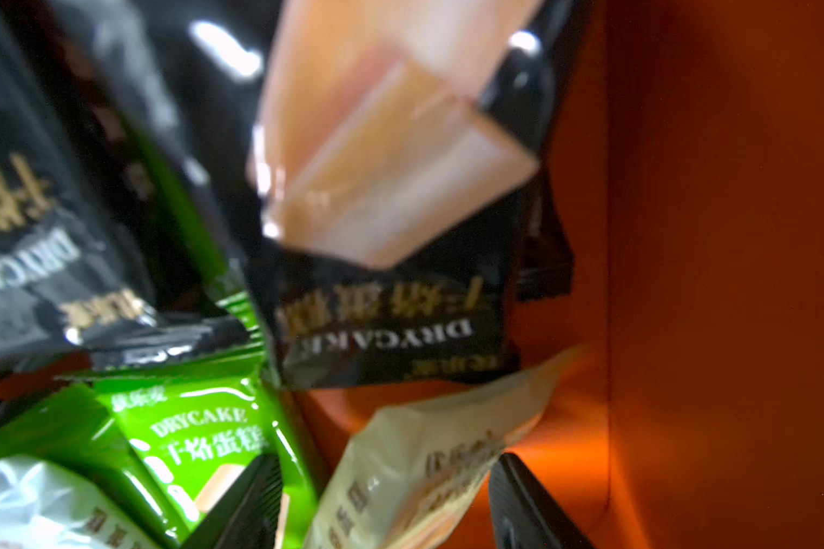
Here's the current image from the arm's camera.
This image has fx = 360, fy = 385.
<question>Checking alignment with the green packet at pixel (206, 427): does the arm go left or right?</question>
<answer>left</answer>
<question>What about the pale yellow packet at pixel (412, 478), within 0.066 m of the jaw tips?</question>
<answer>Yes.</answer>
